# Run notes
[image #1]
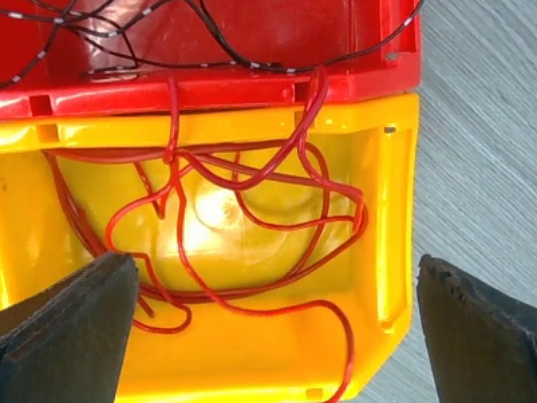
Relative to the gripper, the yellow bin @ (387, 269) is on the right.
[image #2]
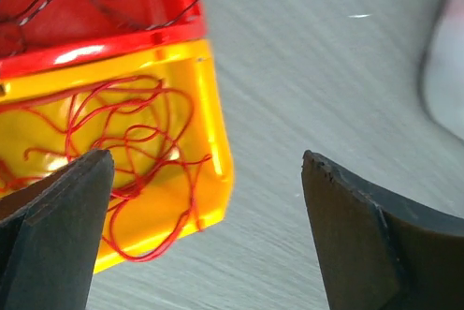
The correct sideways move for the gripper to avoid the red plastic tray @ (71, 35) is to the right.
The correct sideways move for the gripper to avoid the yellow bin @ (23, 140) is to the right.
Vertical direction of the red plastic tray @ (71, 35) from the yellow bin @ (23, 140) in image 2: up
